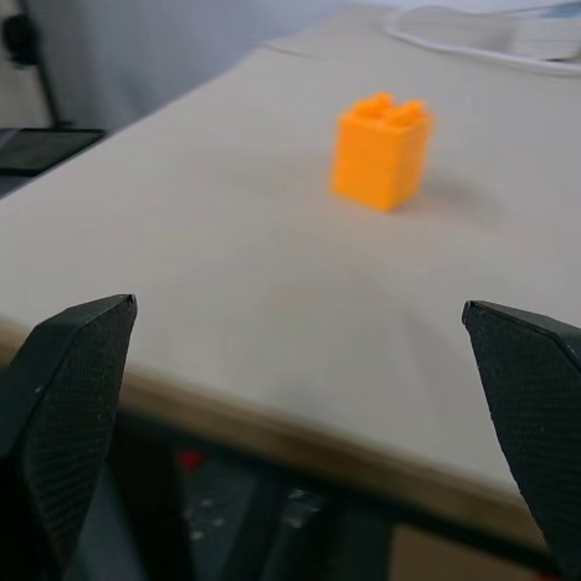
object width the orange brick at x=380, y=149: 43 mm
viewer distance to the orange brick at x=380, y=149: 222 mm
